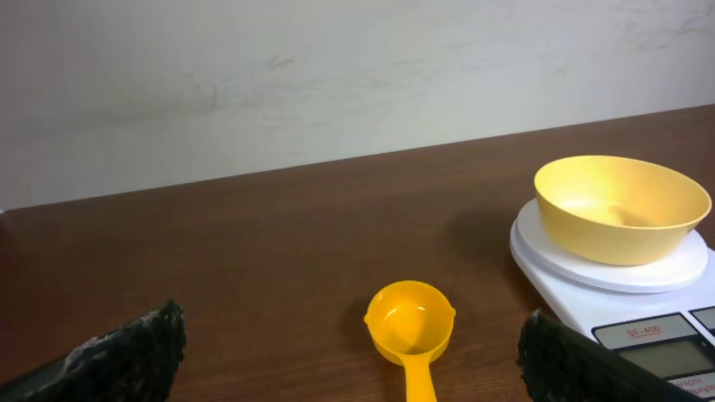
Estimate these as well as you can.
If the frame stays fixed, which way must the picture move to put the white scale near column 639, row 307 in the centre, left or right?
Left.

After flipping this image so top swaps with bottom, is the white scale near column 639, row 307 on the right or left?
Right.

